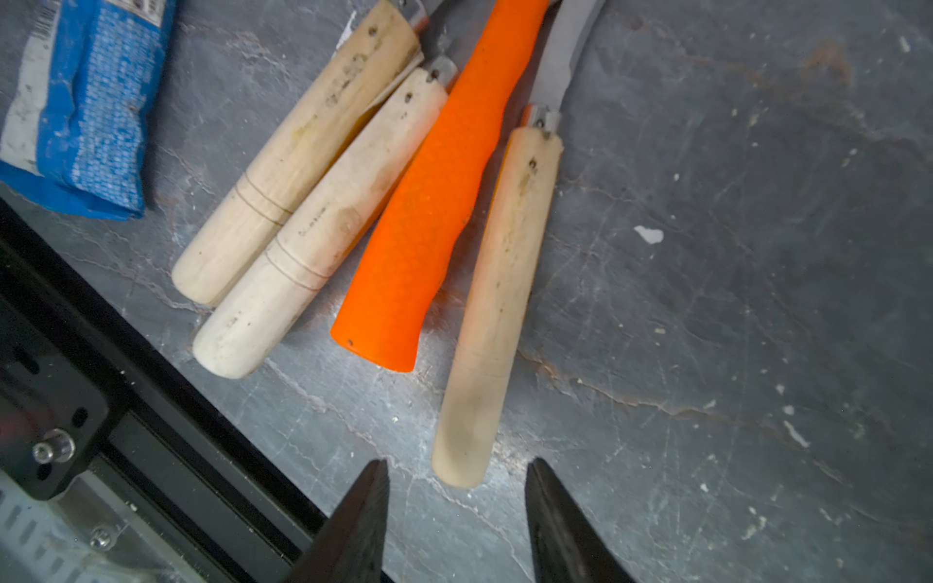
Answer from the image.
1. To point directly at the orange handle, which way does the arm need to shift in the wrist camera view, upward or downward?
up
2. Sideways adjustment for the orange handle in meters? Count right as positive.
-0.018
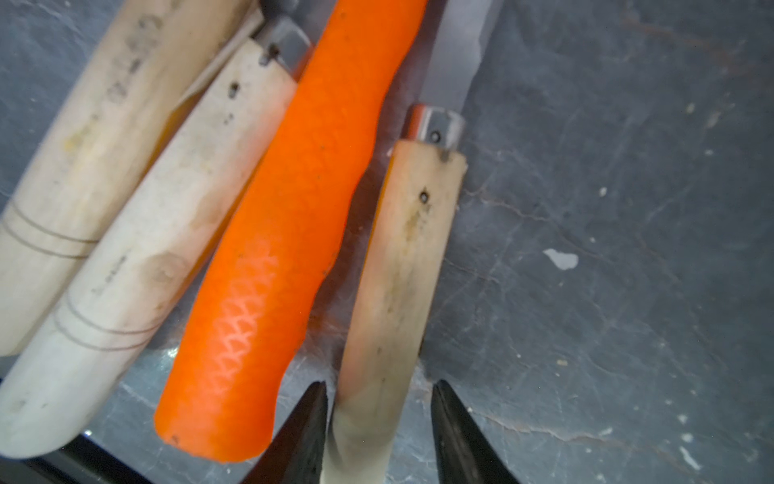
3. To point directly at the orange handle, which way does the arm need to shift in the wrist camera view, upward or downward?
up
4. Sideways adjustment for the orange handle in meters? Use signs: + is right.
-0.024
